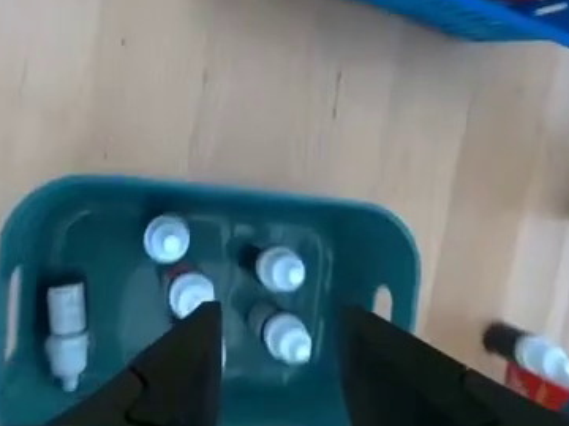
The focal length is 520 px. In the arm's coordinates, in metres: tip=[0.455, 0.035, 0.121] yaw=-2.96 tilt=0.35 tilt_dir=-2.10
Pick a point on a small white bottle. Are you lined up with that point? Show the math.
Small white bottle: pixel (278, 262)
Going straight down, the gripper lands at: (191, 251)
Error right in the picture ≈ 0.029 m
Error up in the picture ≈ 0.000 m
Picture right, in the arm's axes = (cos(yaw), sin(yaw)) = (cos(-2.96), sin(-2.96)) = (-0.984, -0.181)
Picture up, in the arm's axes = (-sin(yaw), cos(yaw)) = (0.181, -0.984)
Move = error right * picture right + error up * picture up = 0.029 * (-0.984, -0.181) + 0.000 * (0.181, -0.984) = (-0.029, -0.005) m
New position = tip + move = (0.455, 0.035) + (-0.029, -0.005) = (0.426, 0.030) m
Length of the move = sqrt((-0.029)^2 + (-0.005)^2) = 0.029 m
Lined up (within 0.02 m)? 0.029 >= 0.02, so no
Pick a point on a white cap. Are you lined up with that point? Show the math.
White cap: pixel (166, 234)
Going straight down, the gripper lands at: (191, 251)
Error right in the picture ≈ -0.015 m
Error up in the picture ≈ 0.011 m
Picture right, in the arm's axes = (cos(yaw), sin(yaw)) = (cos(-2.96), sin(-2.96)) = (-0.984, -0.181)
Picture up, in the arm's axes = (-sin(yaw), cos(yaw)) = (0.181, -0.984)
Move = error right * picture right + error up * picture up = -0.015 * (-0.984, -0.181) + 0.011 * (0.181, -0.984) = (0.017, -0.008) m
New position = tip + move = (0.455, 0.035) + (0.017, -0.008) = (0.472, 0.027) m
Length of the move = sqrt(0.017^2 + (-0.008)^2) = 0.019 m
Lined up (within 0.02 m)? 0.019 < 0.02, so yes
